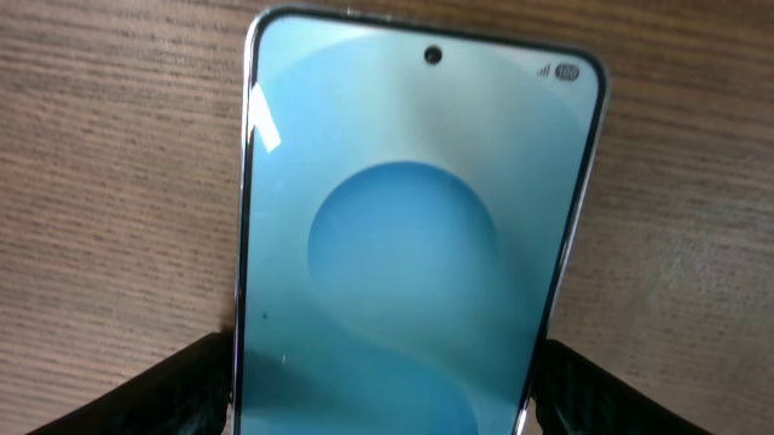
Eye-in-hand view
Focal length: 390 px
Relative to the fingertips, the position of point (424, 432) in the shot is lower.
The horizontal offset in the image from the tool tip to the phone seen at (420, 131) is 0.3 in right.
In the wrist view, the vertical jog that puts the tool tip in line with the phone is 2.1 in up.
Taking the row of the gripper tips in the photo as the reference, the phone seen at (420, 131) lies above it.
